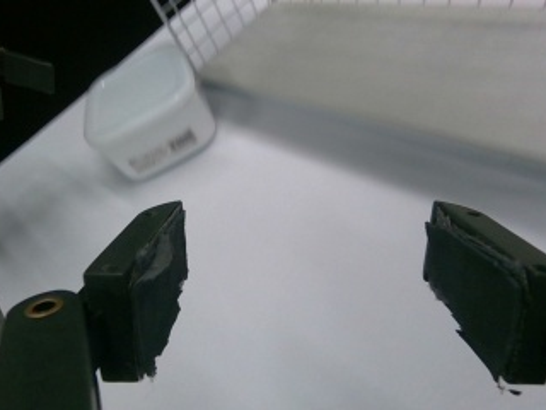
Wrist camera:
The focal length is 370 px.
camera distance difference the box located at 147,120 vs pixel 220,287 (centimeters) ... 5
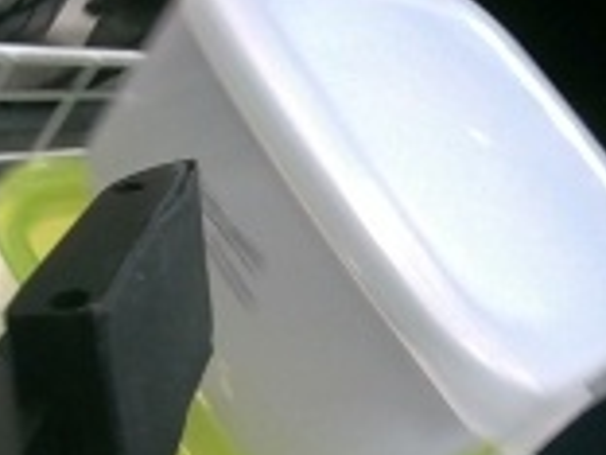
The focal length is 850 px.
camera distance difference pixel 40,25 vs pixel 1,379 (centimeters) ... 152
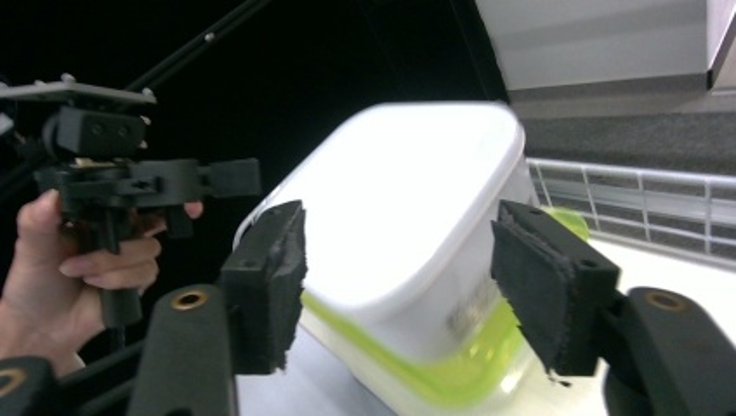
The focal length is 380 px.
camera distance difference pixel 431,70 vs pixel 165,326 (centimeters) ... 133
